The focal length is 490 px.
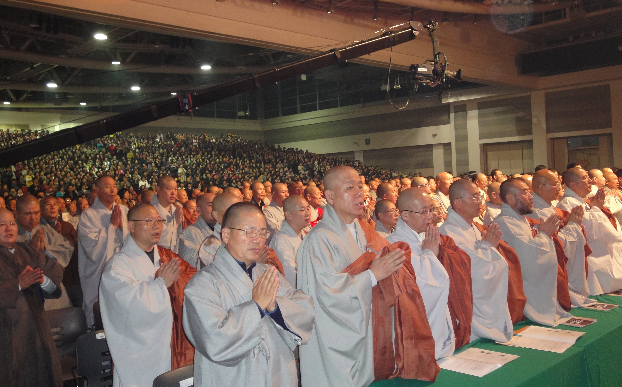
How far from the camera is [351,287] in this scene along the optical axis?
9.32 feet

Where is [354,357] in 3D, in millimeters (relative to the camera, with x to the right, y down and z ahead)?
(262, 988, 2926)

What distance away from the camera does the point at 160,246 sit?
12.8 feet

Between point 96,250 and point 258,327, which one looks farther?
point 96,250

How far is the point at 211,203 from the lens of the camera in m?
5.27

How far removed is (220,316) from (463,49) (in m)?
13.8

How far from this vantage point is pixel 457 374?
306 centimetres

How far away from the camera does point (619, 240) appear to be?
5598mm

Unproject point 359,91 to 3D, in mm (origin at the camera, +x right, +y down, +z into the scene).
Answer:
(2225, -4706, 22469)

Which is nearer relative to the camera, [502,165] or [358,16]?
[358,16]

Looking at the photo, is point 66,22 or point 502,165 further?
point 502,165

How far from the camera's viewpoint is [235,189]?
22.5ft

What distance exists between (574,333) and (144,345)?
3183 mm

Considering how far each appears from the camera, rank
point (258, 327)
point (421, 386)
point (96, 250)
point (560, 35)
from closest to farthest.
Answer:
1. point (258, 327)
2. point (421, 386)
3. point (96, 250)
4. point (560, 35)

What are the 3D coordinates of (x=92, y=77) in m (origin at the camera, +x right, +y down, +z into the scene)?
(-3.99, -2.11, 8.87)

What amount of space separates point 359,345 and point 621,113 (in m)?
16.2

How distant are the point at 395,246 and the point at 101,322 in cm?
232

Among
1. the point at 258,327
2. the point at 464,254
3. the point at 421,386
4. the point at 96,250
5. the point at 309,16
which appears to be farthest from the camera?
the point at 309,16

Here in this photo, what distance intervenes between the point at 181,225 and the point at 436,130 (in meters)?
15.7

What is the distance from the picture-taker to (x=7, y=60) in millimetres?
12758

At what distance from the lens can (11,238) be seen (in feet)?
12.0

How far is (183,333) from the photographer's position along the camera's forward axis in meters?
3.49

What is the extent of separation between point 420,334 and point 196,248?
2.80 meters
